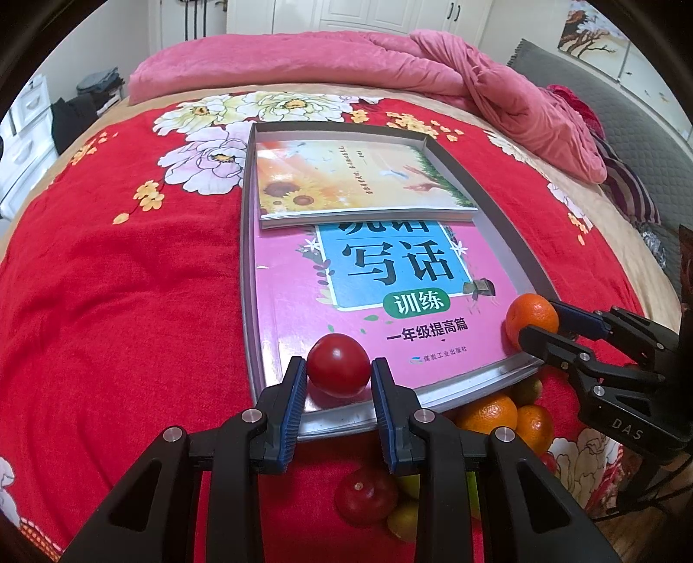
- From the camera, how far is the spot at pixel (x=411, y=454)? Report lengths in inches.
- 2.5 in or so.
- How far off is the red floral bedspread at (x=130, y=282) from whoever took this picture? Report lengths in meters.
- It's about 0.152 m away.
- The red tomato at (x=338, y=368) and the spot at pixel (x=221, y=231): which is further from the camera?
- Farther: the spot at pixel (x=221, y=231)
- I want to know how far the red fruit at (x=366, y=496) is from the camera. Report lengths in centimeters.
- 9.7 cm from the camera.
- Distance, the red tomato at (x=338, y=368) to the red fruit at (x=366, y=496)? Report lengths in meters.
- About 0.064 m apart.
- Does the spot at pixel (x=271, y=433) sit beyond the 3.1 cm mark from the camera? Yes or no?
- Yes
